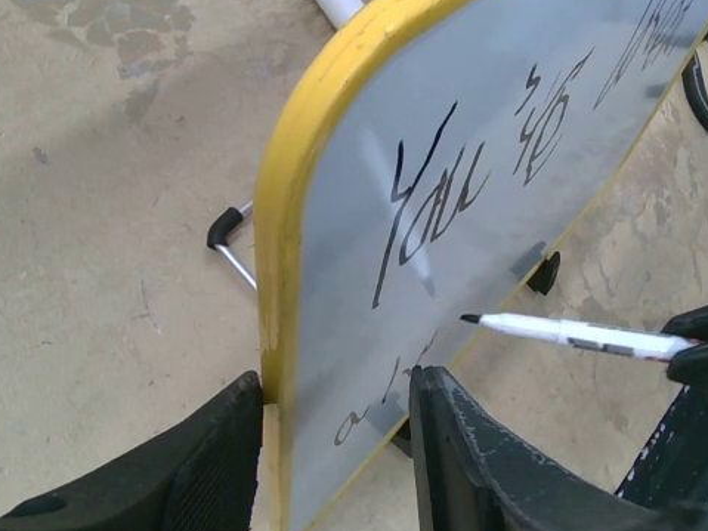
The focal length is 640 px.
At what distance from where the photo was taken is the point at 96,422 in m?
0.31

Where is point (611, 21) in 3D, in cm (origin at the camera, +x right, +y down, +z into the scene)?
(7.1, -6.7, 17.2)

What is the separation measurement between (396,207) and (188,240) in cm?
24.9

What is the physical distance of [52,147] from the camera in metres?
0.35

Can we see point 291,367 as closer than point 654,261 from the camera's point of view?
Yes

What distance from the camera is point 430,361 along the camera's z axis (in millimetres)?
287

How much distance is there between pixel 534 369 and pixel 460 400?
1.000 feet

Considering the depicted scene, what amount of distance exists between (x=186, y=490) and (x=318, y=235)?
4.3cm

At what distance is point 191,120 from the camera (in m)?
0.38

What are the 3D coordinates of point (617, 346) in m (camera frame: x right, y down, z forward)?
(0.095, 0.029, 0.225)

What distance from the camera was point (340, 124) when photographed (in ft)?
0.29

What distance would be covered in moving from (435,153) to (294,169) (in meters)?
0.05

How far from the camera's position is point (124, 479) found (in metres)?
0.09

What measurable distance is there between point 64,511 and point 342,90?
60 mm

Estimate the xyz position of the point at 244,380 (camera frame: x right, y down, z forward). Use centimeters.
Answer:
(-2.3, 2.4, 13.6)

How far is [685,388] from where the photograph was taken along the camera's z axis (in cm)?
44.6

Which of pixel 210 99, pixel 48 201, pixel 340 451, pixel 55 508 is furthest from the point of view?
pixel 210 99

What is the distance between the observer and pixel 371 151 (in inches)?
4.04

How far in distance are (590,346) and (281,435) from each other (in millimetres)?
125

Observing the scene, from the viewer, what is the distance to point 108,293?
0.33 m

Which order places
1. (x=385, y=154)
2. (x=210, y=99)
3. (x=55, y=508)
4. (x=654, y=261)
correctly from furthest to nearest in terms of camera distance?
1. (x=654, y=261)
2. (x=210, y=99)
3. (x=385, y=154)
4. (x=55, y=508)

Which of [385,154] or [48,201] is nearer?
[385,154]
